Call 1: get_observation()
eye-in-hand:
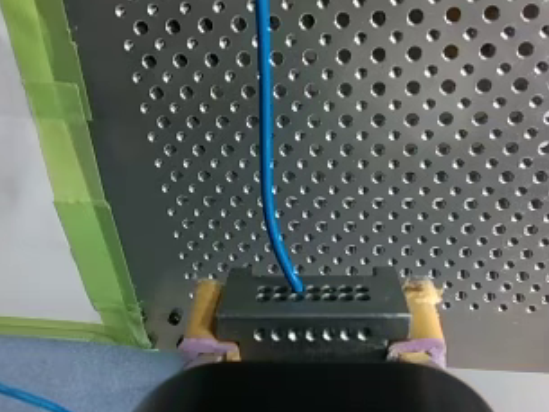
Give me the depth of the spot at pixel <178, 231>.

408 mm

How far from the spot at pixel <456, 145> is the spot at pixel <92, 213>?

265 mm

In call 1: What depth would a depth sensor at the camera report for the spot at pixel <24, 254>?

457 mm

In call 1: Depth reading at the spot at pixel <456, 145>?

330 mm

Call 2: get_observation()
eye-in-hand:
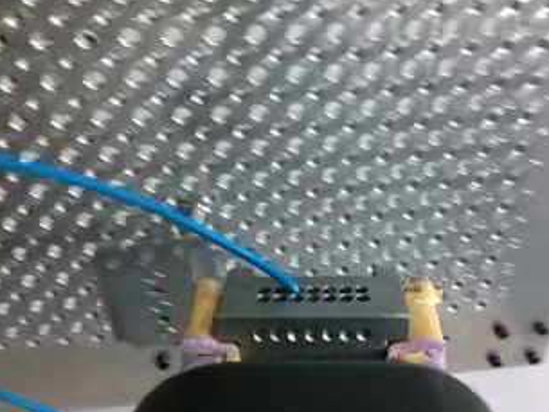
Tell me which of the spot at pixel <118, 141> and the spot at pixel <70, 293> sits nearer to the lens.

The spot at pixel <118, 141>

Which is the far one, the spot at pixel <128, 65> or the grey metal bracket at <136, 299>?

The grey metal bracket at <136, 299>

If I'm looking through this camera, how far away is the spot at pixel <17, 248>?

323 mm

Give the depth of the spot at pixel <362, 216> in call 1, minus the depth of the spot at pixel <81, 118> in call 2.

89 mm

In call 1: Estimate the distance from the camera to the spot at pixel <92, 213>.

415 mm

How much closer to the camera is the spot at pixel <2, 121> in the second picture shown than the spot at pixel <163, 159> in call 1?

95 mm

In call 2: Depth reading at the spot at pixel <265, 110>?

289 mm

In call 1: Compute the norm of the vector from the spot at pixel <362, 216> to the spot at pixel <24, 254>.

280 mm

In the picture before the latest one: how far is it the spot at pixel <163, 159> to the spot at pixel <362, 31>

159 mm

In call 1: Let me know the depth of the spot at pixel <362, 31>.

306 mm

